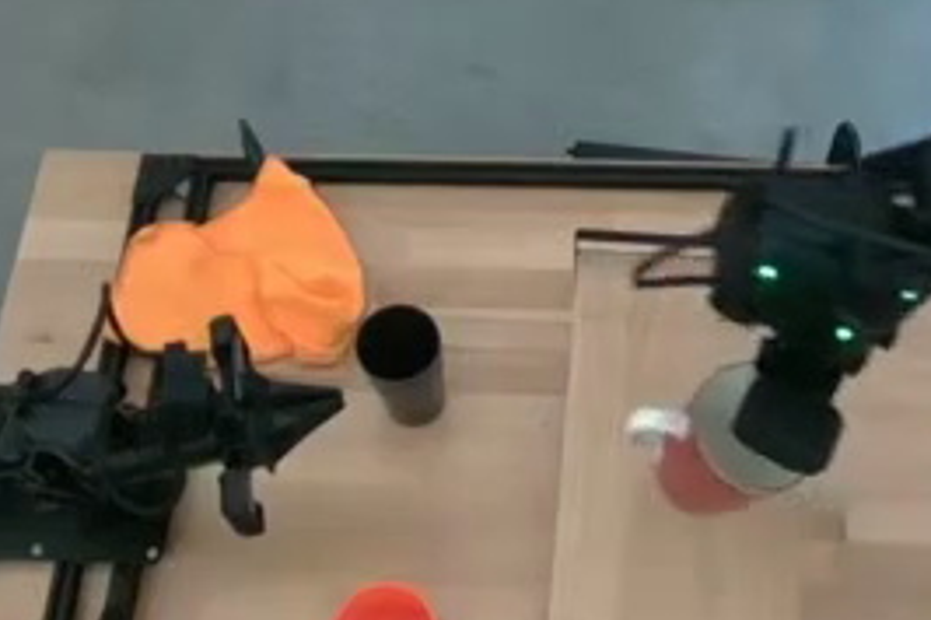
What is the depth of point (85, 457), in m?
0.81
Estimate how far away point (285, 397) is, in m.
0.89
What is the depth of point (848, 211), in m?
0.61
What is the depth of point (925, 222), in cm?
57.4
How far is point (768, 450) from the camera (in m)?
0.69
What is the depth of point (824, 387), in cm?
71.8
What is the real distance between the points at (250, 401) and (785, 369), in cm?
43.6
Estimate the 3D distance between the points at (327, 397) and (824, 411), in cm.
40.8
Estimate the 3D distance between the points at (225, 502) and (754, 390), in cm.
39.7
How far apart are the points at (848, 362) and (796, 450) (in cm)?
7.2
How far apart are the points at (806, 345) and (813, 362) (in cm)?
1.5
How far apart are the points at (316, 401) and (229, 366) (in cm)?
7.7
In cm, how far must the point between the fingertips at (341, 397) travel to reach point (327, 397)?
1.1
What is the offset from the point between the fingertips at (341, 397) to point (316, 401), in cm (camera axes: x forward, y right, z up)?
0.1, -2.0, -0.3
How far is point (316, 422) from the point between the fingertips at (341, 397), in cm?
2.7
